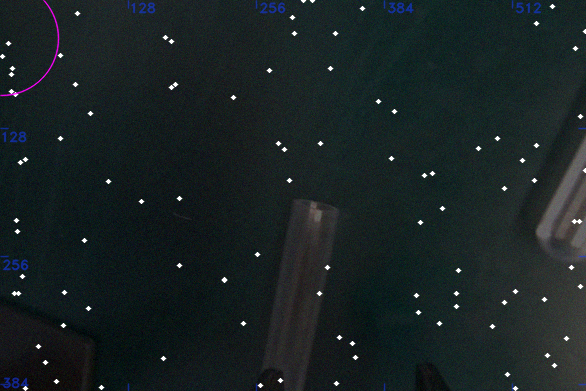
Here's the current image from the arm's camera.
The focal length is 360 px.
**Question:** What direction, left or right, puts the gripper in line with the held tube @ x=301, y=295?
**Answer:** left

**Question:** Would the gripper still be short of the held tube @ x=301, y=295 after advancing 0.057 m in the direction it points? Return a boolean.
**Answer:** false

